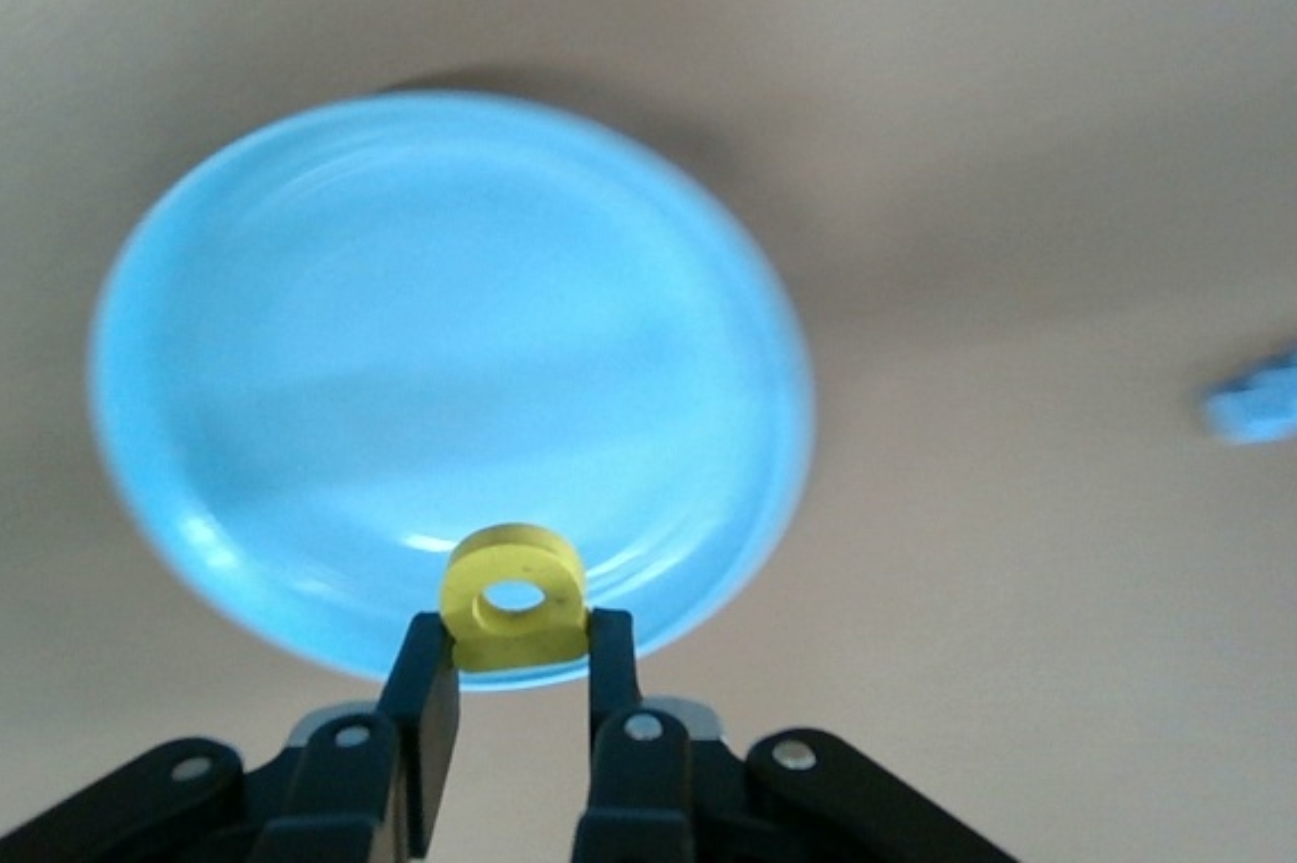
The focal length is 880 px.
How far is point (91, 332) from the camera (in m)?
0.26
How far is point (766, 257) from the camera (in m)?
0.25
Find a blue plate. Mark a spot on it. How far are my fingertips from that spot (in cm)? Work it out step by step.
Where the fingertips would meet: pixel (522, 660), depth ~ 16.4 cm
Blue plate: pixel (416, 319), depth ~ 25.1 cm
Ahead = object depth - fingertip depth = 25.1 - 16.4 = 8.7 cm
Right of the fingertips ~ -3.5 cm
Down from the fingertips ~ -6.5 cm
Straight-line distance = sqrt(ahead**2 + right**2 + down**2) = sqrt(8.7**2 + (-3.5)**2 + (-6.5)**2) = 11.4 cm
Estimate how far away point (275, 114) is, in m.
0.23
